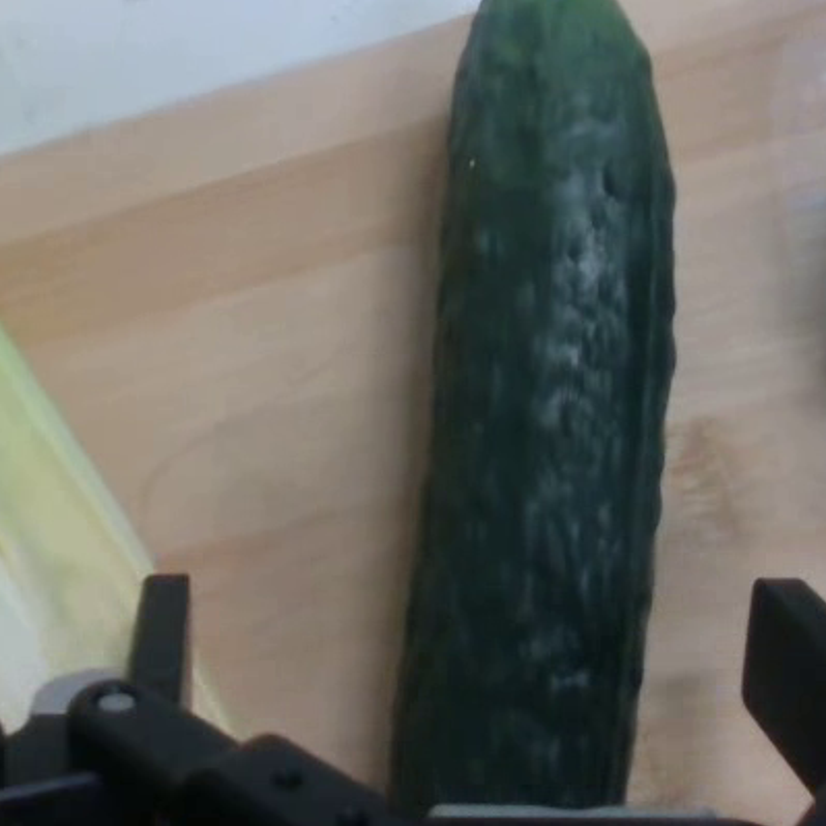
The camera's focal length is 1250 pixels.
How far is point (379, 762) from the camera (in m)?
0.221
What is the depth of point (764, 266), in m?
0.232
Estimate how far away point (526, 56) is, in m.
0.211
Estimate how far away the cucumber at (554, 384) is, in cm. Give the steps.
Real size ≈ 3.7 cm
Opposite edges: (433, 373), (666, 395)
Apparent size = sqrt((666 - 433)^2 + (395 - 373)^2) = 234 px
Depth = focal length * real size / apparent size = 1250 * 3.7 / 234 = 19.8 cm
